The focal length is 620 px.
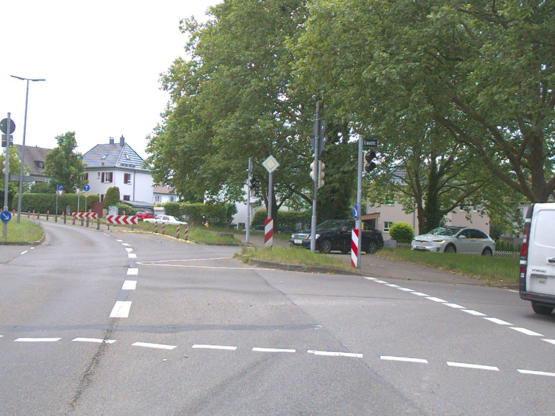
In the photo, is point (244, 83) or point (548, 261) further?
point (244, 83)

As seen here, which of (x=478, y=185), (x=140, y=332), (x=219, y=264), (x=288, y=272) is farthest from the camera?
(x=478, y=185)

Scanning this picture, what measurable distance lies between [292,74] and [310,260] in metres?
7.50

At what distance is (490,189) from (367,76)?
104ft

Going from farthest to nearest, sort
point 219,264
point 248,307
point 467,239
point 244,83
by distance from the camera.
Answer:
1. point 244,83
2. point 467,239
3. point 219,264
4. point 248,307

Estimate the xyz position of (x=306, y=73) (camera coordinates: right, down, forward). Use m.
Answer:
(0.93, -4.12, 19.88)

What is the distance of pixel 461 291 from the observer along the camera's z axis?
13809mm

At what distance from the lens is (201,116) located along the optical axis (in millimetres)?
37151

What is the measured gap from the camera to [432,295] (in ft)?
40.7

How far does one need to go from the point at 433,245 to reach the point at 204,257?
13.6 m

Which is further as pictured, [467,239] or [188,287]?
[467,239]

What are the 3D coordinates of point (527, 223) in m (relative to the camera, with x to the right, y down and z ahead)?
(4.20, 0.25, 10.54)

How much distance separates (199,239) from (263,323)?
66.5 ft

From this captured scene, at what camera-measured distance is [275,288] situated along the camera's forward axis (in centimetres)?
1217

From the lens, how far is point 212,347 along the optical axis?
6926 mm

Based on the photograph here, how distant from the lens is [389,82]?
19.3 meters

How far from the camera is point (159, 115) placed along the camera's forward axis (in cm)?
5297

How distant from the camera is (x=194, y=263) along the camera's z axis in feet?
58.1

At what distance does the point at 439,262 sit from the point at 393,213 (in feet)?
159

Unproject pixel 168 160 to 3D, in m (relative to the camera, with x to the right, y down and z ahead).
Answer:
(-8.00, -3.30, 44.98)

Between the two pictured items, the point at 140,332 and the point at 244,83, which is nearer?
the point at 140,332

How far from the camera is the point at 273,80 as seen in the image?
33764 mm

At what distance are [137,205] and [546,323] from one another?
227ft
